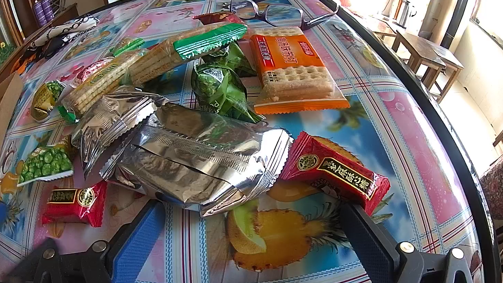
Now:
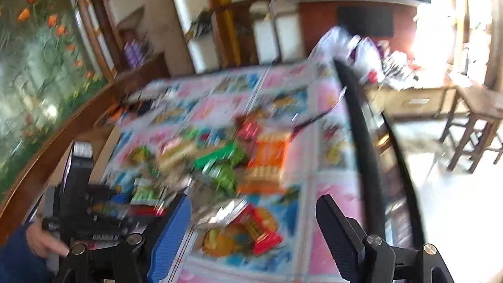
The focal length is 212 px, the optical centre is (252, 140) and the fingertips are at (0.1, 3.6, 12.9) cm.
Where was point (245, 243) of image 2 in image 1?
[325, 213]
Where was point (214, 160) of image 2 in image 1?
[206, 50]
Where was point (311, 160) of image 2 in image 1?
[348, 63]
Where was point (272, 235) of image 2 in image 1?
[375, 178]
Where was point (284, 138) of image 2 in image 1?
[300, 33]
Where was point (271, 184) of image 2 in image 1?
[320, 91]
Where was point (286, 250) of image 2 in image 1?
[397, 200]
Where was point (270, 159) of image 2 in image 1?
[299, 57]
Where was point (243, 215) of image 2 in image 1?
[303, 155]
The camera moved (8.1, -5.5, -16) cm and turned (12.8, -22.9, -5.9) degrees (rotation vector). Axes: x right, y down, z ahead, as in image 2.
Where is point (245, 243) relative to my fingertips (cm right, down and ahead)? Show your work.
Same point in image 1: (325, 213)
Lens distortion: small
Corrected for the turn = (325, 213) rotated by (-12.8, 22.9, 5.9) degrees = (448, 320)
Shift in x = 448 - 245 = 203 px
Pixels from centre = 448 - 252 = 196 px
Depth = (focal length * move right - pixels from centre * move ahead) / shift = (212 * 8.1 - 196 * (-16)) / 203 = (1717.2 - (-3136)) / 203 = 4853.2 / 203 = 23.9 cm
Right of the camera ~ -0.9 cm
Down from the camera ~ 12.6 cm
From the fingertips = (right, down, depth) - fingertips = (-0.9, 12.6, 23.9) - (0.1, 3.6, 12.9) = (-1.0, 9.0, 11.0) cm
Is that point where the fingertips would close? no
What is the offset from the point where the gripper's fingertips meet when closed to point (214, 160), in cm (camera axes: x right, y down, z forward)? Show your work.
Same point in image 1: (206, 50)
Lens distortion: small
Corrected for the turn = (206, 50) rotated by (-12.8, 22.9, 5.9) degrees = (299, 103)
Shift in x = 299 - 214 = 85 px
Pixels from centre = 299 - 252 = 47 px
Depth = (focal length * move right - pixels from centre * move ahead) / shift = (212 * 8.1 - 47 * (-16)) / 85 = (1717.2 - (-752)) / 85 = 2469.2 / 85 = 29.0 cm
Right of the camera = (x - centre x) * depth / focal length = (214 - 252) * 29.0 / 212 = -5.2 cm
Down from the camera = (y - centre y) * depth / focal length = (160 - 140) * 29.0 / 212 = 2.7 cm
From the fingertips = (right, down, depth) - fingertips = (-5.2, 2.7, 29.0) - (0.1, 3.6, 12.9) = (-5.3, -0.9, 16.1) cm
Is that point where the fingertips would close? no
